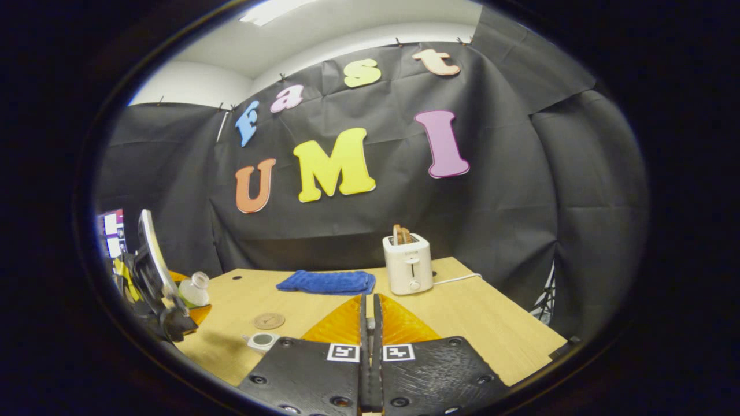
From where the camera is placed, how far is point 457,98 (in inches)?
22.52

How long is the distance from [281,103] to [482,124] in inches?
43.26

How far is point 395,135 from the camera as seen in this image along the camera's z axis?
679 mm

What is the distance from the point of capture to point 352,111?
747 millimetres

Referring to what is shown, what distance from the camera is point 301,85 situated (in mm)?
845

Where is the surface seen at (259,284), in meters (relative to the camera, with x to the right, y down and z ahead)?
(-0.465, 0.342, 0.619)

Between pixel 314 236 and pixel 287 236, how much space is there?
0.146 meters

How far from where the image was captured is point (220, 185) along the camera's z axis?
2.995 feet

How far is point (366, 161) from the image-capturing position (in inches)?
28.00

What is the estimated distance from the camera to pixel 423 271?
1.469 feet

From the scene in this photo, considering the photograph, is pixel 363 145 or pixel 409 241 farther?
pixel 363 145

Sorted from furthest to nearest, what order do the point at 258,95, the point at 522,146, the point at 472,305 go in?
the point at 258,95 > the point at 522,146 > the point at 472,305

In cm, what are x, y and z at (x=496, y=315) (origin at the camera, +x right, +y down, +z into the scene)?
(25.1, 23.5, 25.5)

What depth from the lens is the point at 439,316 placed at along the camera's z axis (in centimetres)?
32.0

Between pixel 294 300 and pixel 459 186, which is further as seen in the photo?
pixel 459 186

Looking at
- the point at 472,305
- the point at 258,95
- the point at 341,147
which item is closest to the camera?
the point at 472,305

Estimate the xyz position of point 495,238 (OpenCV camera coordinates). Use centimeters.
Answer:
(44.5, 10.6, 55.5)

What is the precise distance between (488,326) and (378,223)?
534 mm

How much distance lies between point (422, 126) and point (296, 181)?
595 mm

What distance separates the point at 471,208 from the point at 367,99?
70.4cm

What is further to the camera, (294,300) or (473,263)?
(473,263)

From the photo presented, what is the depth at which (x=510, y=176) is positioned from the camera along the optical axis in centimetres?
51.5

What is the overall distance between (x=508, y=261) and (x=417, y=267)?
392 mm
